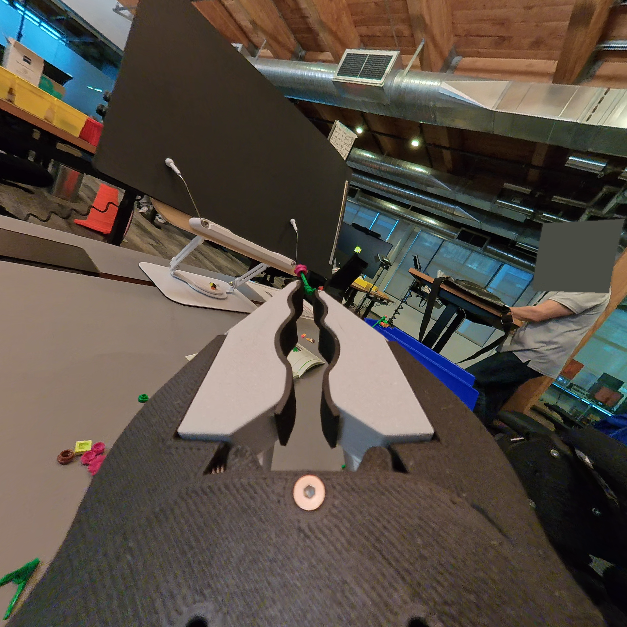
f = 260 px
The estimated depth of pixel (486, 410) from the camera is 196 cm.
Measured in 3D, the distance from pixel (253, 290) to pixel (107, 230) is 255 cm.
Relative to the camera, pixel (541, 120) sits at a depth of 212 cm.
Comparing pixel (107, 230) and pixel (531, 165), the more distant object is pixel (531, 165).
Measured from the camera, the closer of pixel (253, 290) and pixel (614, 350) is pixel (253, 290).
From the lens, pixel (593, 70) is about 232 cm away.
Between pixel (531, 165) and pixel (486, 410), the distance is 339 cm.
